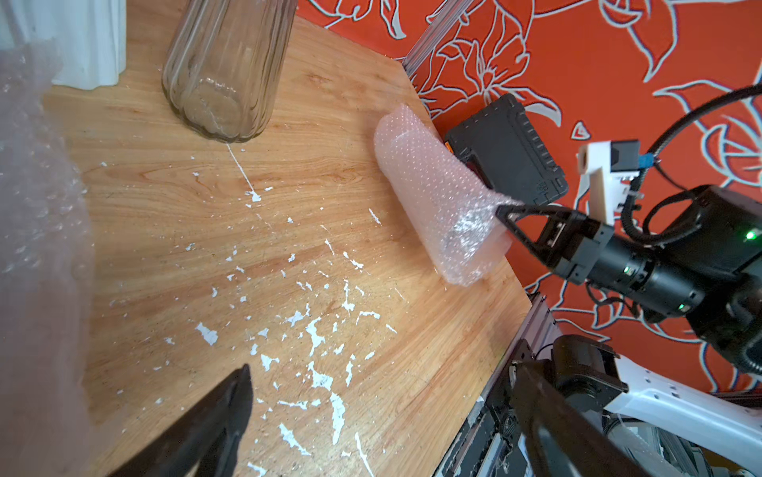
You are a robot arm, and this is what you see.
How much does the wrist need to advance for the fingertips to be even with the sheet at (433, 194) (cm)? Tell me briefly.
Answer:
I'd say 28.5 cm.
Is the gripper currently to the right of the sheet at (433, 194), so that it must move left?
Answer:
No.
